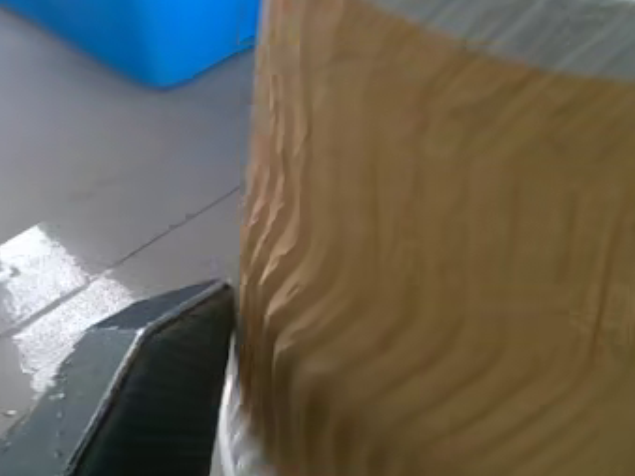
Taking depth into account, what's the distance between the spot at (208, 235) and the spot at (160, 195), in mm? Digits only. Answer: 15
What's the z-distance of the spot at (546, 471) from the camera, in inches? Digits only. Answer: 2.9
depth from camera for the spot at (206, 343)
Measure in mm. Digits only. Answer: 86
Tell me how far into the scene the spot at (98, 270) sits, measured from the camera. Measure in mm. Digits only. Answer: 143
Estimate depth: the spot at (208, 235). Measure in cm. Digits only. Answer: 15.0
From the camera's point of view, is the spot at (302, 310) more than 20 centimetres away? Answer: nope
